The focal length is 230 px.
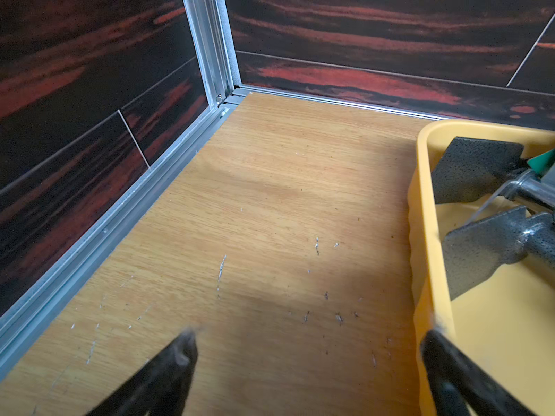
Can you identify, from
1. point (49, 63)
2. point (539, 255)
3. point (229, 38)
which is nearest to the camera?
point (539, 255)

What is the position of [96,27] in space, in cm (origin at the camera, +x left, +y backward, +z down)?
(17.8, -25.8, -16.9)

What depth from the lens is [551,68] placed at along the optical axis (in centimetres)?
27.0

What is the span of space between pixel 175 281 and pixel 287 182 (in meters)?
0.14

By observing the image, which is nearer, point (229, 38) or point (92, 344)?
point (92, 344)

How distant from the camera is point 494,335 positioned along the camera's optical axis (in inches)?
5.80

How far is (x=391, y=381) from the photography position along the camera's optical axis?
0.14m

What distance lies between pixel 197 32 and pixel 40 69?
225mm

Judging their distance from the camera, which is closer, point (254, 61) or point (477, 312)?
point (477, 312)

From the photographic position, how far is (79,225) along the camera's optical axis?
282 mm

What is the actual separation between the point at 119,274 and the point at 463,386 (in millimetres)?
235

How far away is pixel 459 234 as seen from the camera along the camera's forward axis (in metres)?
0.13

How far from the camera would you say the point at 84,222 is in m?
0.29

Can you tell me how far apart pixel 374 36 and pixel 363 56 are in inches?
1.09

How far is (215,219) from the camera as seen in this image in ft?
0.78

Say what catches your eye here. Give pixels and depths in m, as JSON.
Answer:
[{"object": "yellow storage box", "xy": [421, 216], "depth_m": 0.152}]

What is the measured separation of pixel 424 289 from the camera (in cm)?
13.0

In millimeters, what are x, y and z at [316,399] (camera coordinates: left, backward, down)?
(-25, -141, 111)
